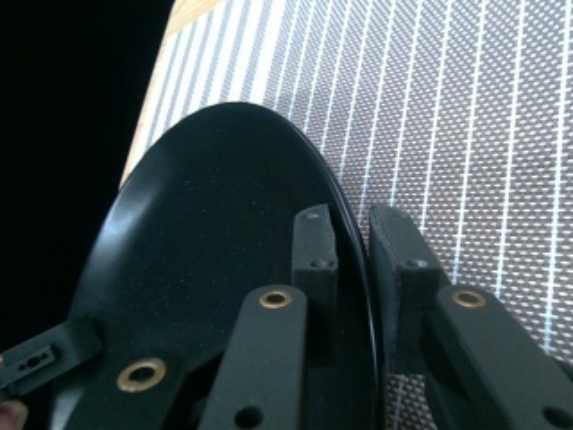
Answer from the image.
Measured from the camera, is point (444, 307) farther than point (548, 335)? Answer yes or no.
Answer: no
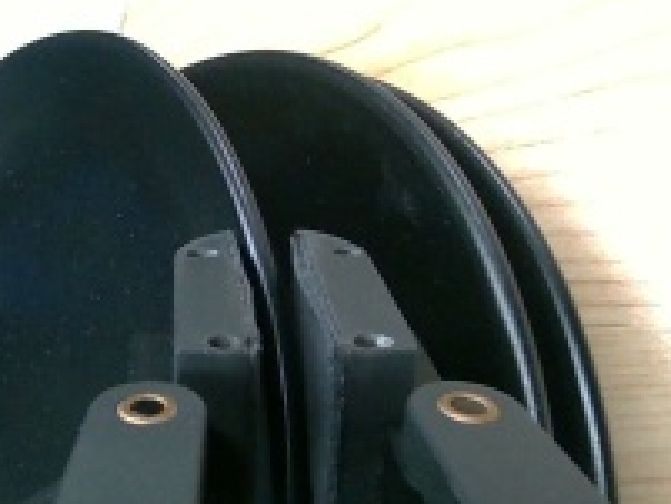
Measured from the camera, is point (38, 178) farther than point (469, 312)? Answer yes or no.
Answer: yes
